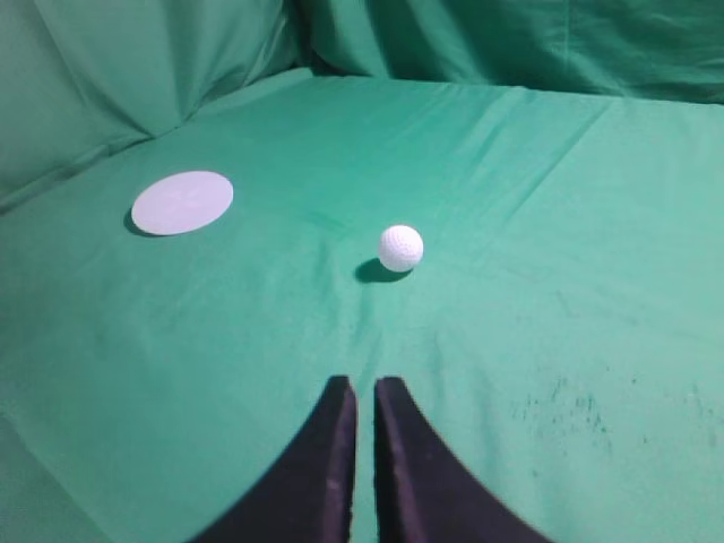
Given that the white round plate near (187, 200) won't move, must the ball go left or right to reach it? left
Would carrying the white round plate near (187, 200) to the ball move it farther from the camera or closer to the camera? closer
Is the ball under 20 mm wide? Return a boolean. False
